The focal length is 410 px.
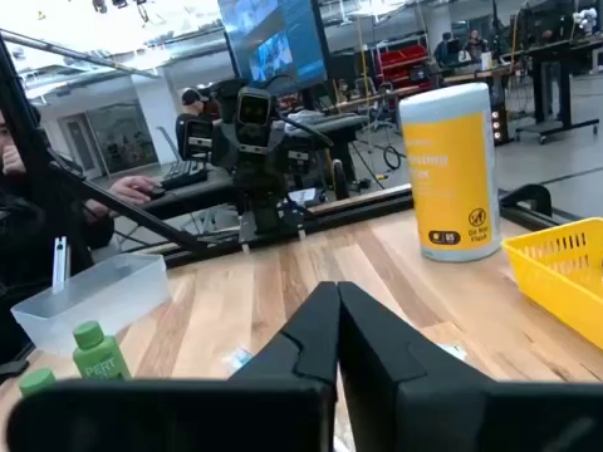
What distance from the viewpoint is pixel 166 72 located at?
420.0 cm

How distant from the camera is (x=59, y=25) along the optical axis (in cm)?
386.4

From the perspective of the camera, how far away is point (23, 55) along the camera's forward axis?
381.9 cm

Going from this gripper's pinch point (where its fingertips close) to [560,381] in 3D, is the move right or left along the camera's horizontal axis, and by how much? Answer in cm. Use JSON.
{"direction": "right", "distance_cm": 18.6}

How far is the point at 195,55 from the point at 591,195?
3739 millimetres

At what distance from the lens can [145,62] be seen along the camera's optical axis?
4142 millimetres

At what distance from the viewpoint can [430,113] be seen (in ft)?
1.580

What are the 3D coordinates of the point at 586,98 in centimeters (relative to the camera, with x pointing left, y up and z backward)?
(-323.0, 144.7, -462.4)

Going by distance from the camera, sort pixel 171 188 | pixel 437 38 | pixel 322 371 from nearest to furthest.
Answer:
1. pixel 322 371
2. pixel 171 188
3. pixel 437 38

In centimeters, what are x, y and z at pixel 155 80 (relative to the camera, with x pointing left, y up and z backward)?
(150.8, 149.4, -417.4)

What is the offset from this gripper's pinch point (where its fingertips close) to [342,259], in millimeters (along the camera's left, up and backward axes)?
(-52, -31, -508)

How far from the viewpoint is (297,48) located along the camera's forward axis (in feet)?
3.643

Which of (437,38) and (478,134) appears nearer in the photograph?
(478,134)

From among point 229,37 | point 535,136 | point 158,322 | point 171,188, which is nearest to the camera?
point 158,322

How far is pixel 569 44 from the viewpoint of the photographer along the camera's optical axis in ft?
12.465

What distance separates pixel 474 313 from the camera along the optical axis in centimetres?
41.1

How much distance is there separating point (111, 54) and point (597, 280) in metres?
4.612

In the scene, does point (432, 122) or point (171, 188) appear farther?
point (171, 188)

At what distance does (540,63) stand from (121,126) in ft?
13.918

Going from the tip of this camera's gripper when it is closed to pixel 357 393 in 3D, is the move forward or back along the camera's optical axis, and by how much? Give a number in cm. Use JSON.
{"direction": "back", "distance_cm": 2.8}

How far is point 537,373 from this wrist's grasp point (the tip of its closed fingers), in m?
0.288

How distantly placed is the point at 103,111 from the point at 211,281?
4.108m

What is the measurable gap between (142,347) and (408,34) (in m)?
4.251

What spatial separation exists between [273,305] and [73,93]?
14.268 ft

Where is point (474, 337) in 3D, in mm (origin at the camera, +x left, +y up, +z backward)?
(-159, -103, -376)

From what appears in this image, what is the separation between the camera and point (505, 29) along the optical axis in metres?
3.851
